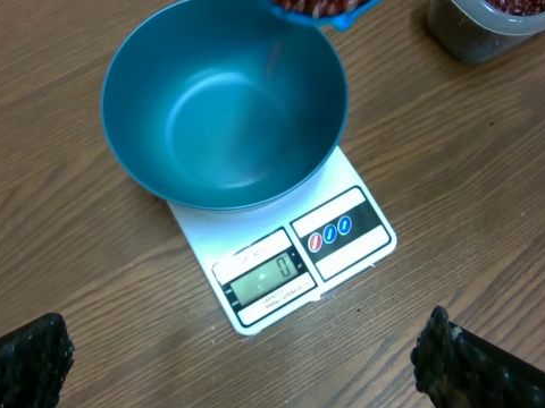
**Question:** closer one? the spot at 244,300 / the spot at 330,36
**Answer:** The spot at 244,300.

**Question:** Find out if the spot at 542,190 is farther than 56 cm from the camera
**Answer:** No.

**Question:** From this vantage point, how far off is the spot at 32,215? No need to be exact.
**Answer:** About 32 cm.

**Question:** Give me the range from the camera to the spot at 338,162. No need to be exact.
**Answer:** About 32 cm.

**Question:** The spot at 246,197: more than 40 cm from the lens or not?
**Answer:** No.

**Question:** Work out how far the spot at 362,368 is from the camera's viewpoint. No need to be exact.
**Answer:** About 29 cm.

